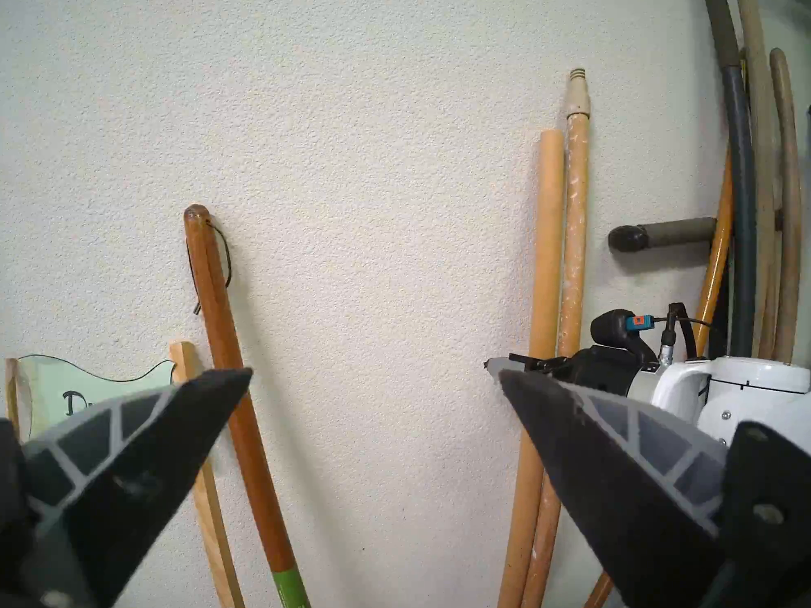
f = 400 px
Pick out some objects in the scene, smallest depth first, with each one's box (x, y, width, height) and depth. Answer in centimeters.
1. brown wooden handle: [184, 205, 111, 367]; 42.6 cm
2. pale green sign: [18, 354, 156, 87]; 45.1 cm
3. worn wooden tool handle: [695, 148, 38, 208]; 48.0 cm
4. dark gray tool handle: [608, 217, 108, 35]; 48.9 cm

